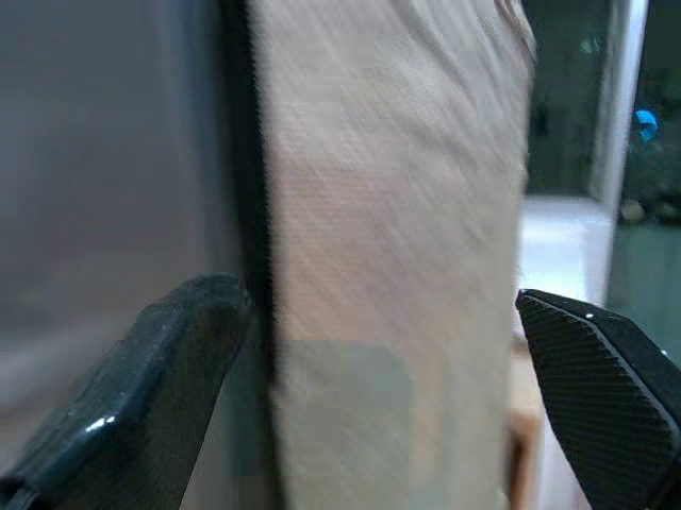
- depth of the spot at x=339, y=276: 0.12 m
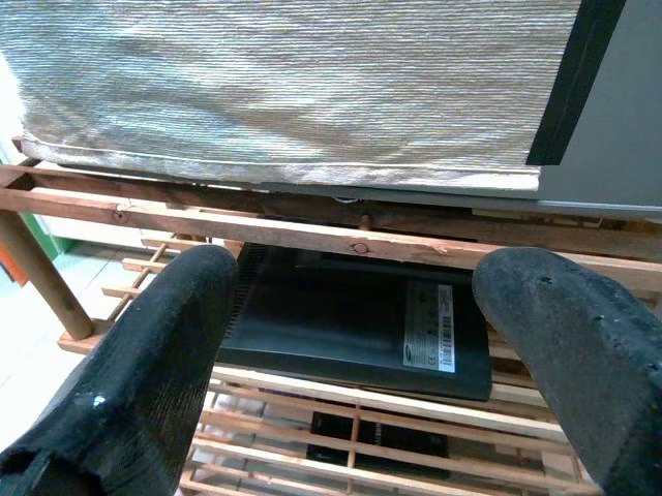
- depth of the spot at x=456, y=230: 0.26 m
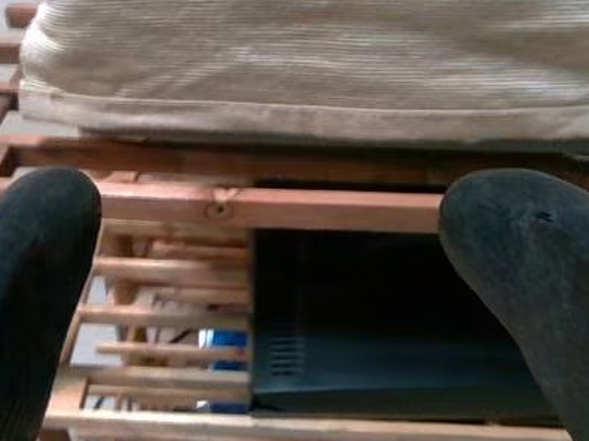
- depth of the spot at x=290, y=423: 0.38 m
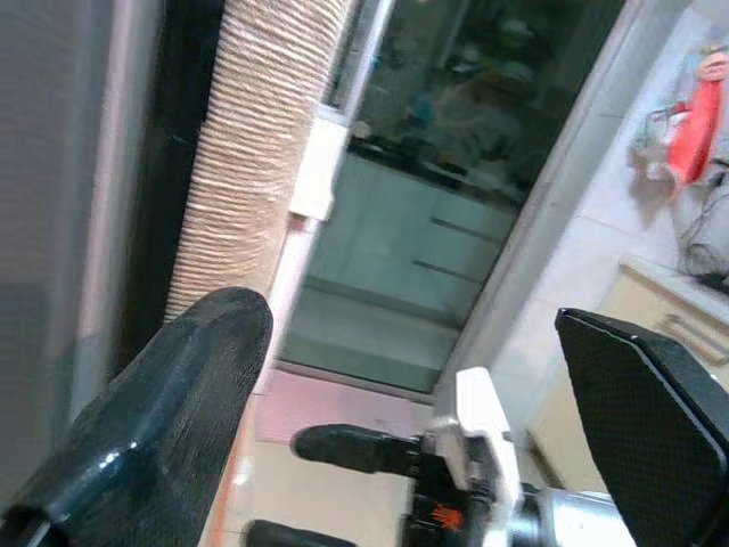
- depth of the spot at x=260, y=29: 0.08 m
